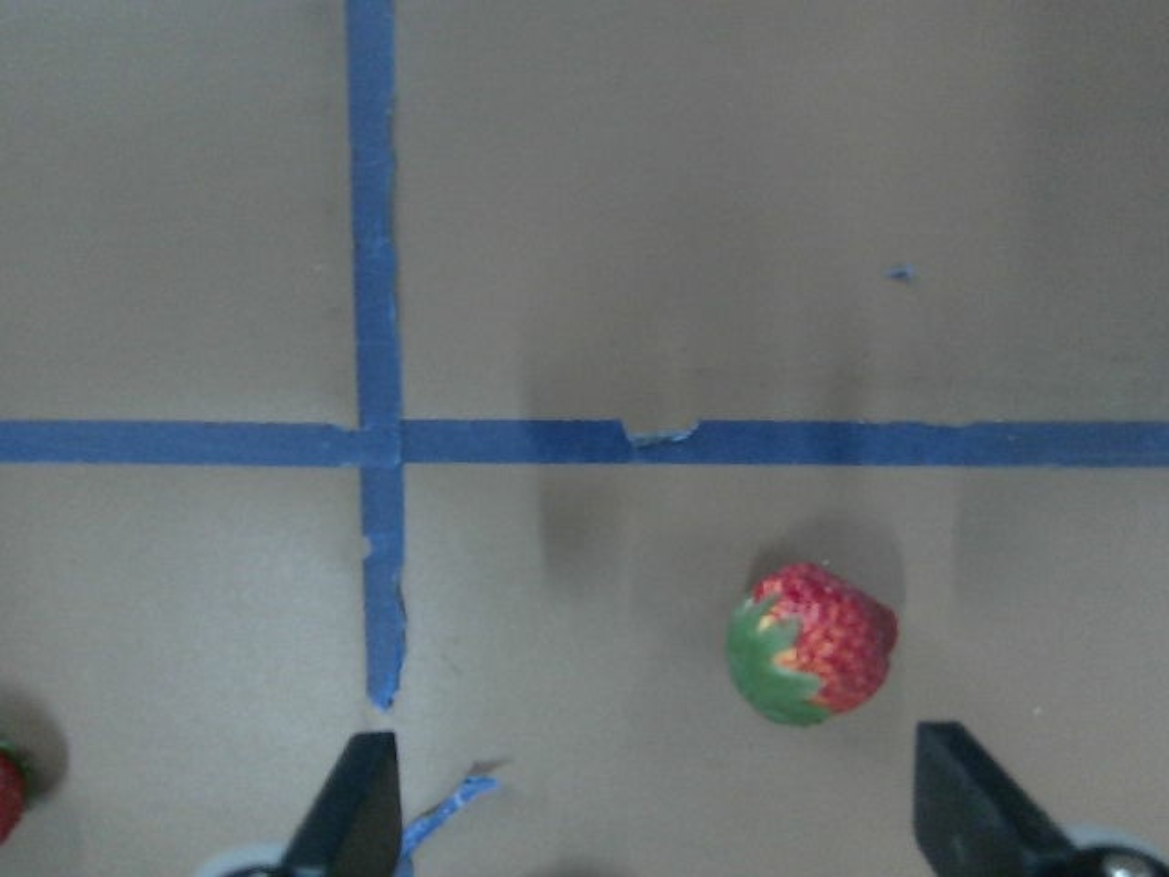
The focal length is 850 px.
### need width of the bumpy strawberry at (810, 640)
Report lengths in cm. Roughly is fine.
Just about 3 centimeters.

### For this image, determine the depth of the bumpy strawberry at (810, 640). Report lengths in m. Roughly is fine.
It's roughly 0.17 meters from the lens.

